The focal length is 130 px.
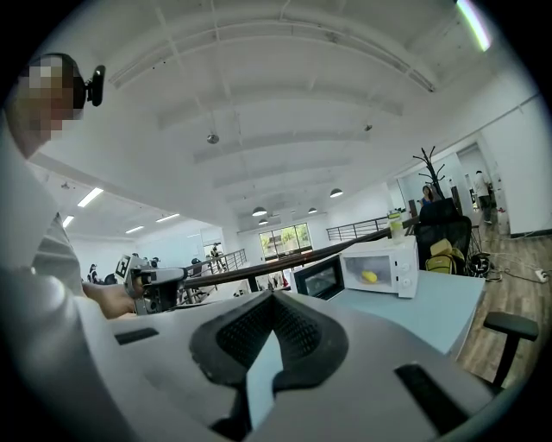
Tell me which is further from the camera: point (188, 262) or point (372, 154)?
point (188, 262)

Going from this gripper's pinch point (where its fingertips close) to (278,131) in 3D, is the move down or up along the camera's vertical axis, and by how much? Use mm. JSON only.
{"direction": "up", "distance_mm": 2246}

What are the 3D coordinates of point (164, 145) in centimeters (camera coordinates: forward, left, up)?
(196.4, 231.4, 164.2)

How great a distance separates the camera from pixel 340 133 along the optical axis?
3.004 metres

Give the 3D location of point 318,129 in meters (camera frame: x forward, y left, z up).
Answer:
(2.791, -1.059, 2.417)

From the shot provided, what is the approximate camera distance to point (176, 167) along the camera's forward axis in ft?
8.820

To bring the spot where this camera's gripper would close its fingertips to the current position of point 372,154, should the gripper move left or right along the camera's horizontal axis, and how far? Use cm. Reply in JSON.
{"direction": "right", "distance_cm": 328.2}

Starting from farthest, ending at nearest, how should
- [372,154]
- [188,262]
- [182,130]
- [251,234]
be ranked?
[251,234] → [188,262] → [372,154] → [182,130]

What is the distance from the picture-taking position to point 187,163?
9.287 ft

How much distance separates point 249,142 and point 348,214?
5396mm

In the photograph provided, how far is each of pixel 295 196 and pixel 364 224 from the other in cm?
349.3

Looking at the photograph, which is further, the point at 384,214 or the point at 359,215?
the point at 359,215

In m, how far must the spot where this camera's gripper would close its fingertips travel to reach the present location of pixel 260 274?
0.905

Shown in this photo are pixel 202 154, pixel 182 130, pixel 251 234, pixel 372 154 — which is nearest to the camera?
pixel 182 130

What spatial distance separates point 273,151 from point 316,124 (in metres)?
1.328

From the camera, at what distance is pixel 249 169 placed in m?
3.953

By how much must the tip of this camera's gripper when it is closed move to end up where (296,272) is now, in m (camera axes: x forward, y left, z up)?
(0.492, -0.100, -0.171)

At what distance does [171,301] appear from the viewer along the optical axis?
214mm

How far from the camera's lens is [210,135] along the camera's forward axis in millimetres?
1584

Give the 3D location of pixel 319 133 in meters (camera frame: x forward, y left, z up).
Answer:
(2.962, -1.133, 2.420)

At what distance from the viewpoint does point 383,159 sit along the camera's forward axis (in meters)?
3.274

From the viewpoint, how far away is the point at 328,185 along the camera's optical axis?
597.0 cm

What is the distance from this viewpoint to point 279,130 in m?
2.672

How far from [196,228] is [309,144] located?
527.0cm

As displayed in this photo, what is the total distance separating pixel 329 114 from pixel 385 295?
135.28 inches

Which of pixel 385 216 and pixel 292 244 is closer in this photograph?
pixel 385 216

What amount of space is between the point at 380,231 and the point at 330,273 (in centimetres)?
75.0
